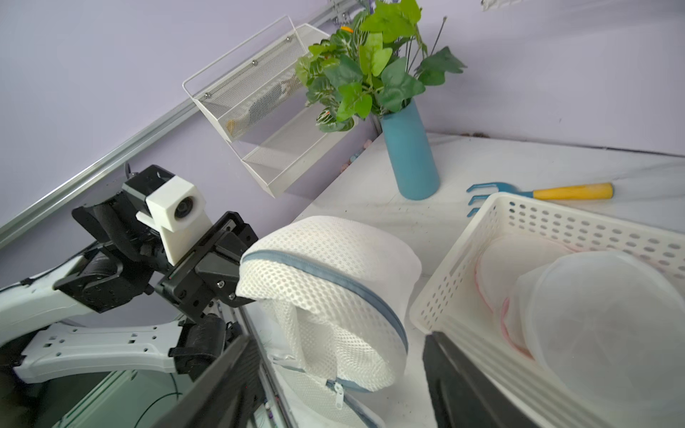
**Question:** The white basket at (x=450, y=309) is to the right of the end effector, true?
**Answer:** Yes

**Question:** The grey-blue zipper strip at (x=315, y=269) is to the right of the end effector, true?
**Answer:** No

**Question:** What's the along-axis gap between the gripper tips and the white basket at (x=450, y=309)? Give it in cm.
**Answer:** Around 22.0 cm forward.

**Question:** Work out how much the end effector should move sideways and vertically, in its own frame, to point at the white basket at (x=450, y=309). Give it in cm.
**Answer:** Move 18.1 cm right and 22.4 cm down.

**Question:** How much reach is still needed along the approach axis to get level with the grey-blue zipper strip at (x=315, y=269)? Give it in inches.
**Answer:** 2.4 in in the pointing direction.

